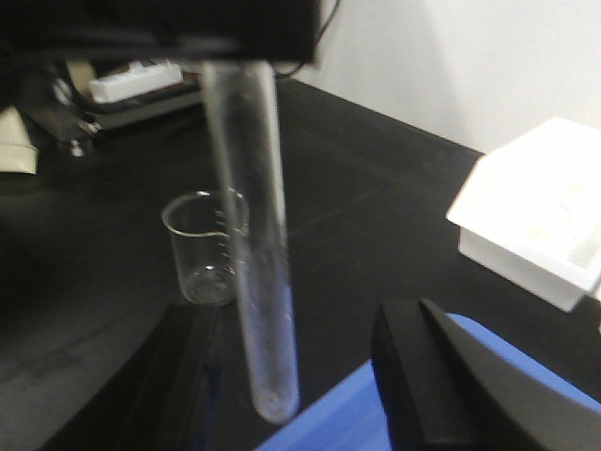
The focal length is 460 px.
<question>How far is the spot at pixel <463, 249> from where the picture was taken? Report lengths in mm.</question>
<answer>552</answer>
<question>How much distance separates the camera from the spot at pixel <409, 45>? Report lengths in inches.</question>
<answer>32.4</answer>
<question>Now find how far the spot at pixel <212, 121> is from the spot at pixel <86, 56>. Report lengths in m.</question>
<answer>0.030</answer>
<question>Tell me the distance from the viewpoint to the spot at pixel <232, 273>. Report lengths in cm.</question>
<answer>46.8</answer>
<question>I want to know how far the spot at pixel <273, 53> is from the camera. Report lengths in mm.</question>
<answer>99</answer>
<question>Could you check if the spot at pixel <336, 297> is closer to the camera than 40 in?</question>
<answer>yes</answer>
